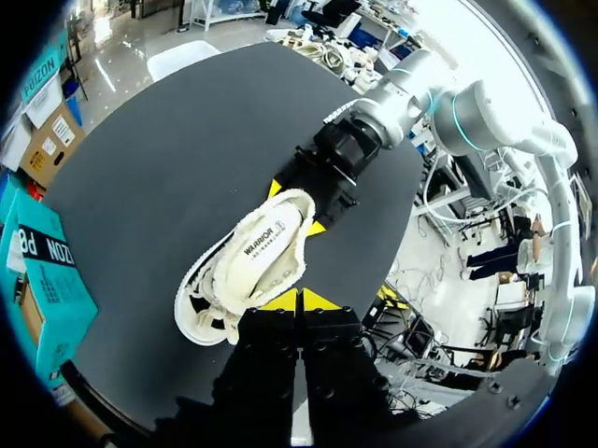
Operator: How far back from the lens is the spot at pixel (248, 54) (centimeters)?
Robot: 41.9
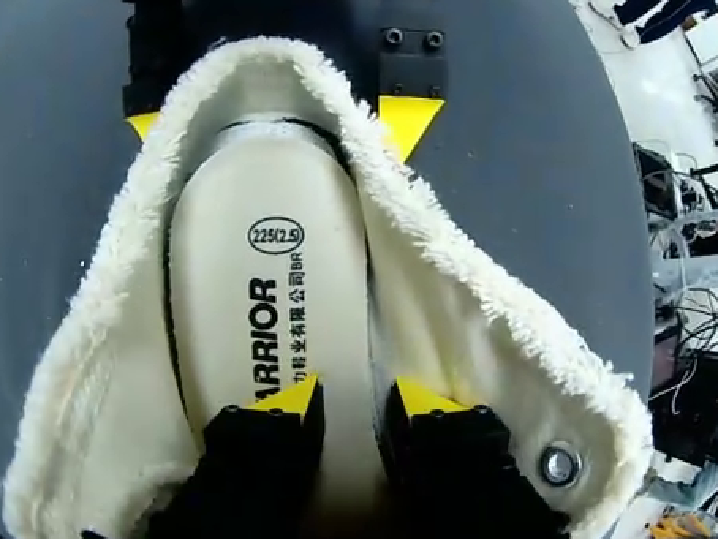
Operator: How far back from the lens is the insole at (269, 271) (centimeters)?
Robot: 9.3
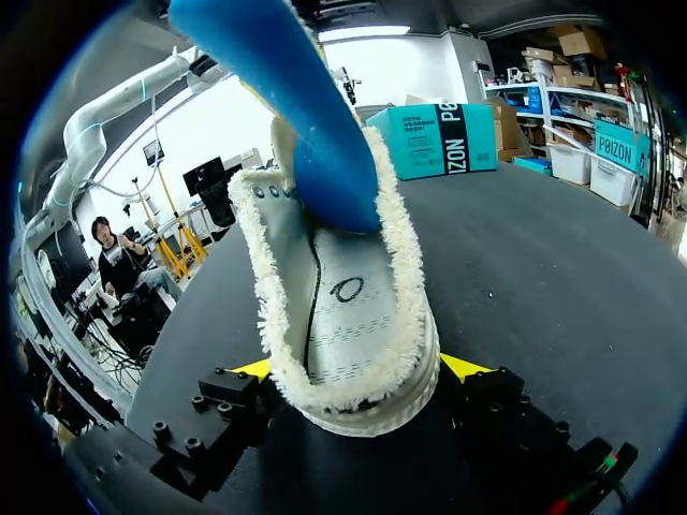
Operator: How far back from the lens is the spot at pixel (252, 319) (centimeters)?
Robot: 16.5
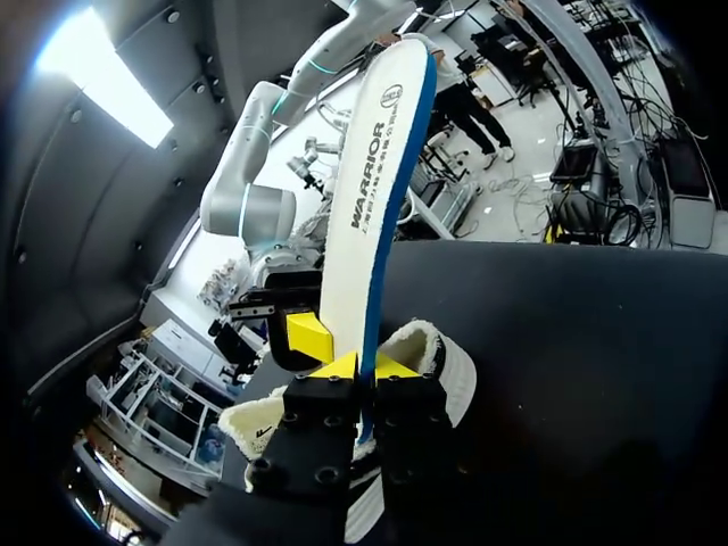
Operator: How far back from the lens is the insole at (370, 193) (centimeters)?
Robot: 9.5
